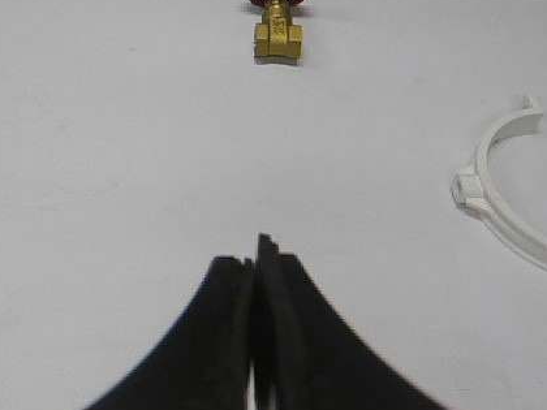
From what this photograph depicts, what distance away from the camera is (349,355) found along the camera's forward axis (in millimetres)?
86

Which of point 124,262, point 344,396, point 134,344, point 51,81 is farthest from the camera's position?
point 51,81

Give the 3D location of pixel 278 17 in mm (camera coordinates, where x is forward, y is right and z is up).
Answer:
(453, 3, 136)

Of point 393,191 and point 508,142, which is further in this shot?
point 508,142

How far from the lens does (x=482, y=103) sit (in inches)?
18.00

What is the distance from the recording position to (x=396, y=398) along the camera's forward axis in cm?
7.6

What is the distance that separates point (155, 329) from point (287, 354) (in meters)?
0.258

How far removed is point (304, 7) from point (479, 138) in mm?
174

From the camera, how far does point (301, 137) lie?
0.422 meters

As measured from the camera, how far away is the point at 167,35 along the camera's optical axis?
0.466m

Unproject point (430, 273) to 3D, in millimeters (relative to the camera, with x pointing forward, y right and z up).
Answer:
(371, 89, -39)

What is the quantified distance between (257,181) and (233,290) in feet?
0.950

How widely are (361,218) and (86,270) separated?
0.162m

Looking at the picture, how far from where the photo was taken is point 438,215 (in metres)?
0.396

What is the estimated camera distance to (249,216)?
1.249ft

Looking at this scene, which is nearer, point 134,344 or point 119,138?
point 134,344

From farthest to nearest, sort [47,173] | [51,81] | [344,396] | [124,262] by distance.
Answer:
[51,81] > [47,173] > [124,262] > [344,396]

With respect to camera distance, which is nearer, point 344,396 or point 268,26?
point 344,396

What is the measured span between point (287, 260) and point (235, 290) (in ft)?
0.056

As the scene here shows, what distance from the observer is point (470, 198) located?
393mm

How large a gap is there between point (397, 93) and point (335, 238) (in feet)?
0.451

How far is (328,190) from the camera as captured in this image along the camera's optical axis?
39.8 centimetres

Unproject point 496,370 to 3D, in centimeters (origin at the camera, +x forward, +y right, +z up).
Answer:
(34.2, 11.4, -8.4)
